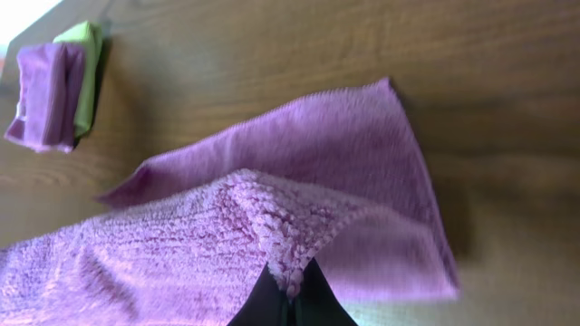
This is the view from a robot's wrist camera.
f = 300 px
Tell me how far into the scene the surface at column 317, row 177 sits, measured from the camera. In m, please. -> Around 0.189 m
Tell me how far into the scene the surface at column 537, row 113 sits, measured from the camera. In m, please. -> Around 0.136 m
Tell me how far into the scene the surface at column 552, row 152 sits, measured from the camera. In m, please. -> Around 0.131 m
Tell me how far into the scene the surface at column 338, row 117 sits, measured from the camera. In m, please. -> Around 0.186 m
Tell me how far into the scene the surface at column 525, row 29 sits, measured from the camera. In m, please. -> Around 0.144 m
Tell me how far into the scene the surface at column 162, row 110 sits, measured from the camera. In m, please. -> Around 0.304 m
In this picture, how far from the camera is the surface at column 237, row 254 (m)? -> Around 0.147 m
